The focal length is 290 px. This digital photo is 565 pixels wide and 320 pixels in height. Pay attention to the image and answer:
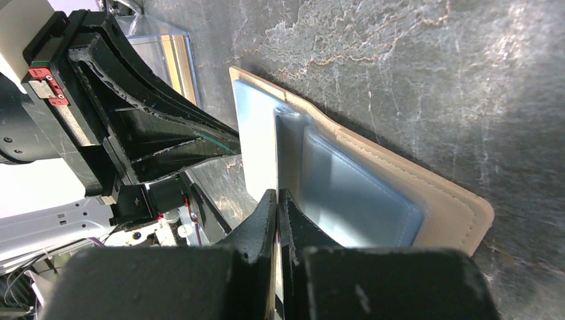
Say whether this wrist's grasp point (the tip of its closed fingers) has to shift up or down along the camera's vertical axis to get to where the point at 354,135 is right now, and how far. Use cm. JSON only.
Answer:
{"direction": "up", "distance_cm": 2.8}

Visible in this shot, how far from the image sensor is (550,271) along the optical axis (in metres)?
0.072

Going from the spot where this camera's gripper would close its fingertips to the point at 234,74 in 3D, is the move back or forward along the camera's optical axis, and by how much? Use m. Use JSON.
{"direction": "forward", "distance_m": 0.044}

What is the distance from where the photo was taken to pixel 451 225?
0.296 ft

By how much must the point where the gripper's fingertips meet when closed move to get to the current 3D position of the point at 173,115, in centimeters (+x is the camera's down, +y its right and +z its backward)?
(-4.5, -6.6, -2.9)

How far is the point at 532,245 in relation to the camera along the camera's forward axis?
0.243 ft

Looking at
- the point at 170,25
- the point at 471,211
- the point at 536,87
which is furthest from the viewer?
the point at 170,25

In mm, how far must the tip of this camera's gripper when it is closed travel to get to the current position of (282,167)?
19

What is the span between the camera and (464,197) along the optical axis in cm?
8.4

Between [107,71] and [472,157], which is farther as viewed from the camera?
[107,71]

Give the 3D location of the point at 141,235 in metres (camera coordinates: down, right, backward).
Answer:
(0.368, -0.691, -1.416)

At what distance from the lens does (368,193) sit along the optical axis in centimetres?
11.6

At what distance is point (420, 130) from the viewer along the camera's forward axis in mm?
91

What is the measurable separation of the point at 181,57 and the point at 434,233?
26.8cm

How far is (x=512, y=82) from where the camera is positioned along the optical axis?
0.066m

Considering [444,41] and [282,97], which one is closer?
[444,41]

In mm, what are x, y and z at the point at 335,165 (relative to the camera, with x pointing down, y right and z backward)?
(2, 24, -128)

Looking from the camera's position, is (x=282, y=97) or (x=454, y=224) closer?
(x=454, y=224)

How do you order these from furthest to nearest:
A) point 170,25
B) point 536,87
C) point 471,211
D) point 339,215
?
point 170,25 > point 339,215 > point 471,211 > point 536,87

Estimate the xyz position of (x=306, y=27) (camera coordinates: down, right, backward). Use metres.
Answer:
(-0.057, 0.011, -0.122)

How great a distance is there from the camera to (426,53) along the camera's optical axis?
0.082 m

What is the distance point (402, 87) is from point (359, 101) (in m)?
0.020

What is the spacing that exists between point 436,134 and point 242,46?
13.3 centimetres

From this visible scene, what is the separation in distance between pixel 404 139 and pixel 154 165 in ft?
0.560

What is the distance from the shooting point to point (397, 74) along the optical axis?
0.092 m

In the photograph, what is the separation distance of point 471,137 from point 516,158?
0.038 ft

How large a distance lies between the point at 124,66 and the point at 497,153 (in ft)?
0.597
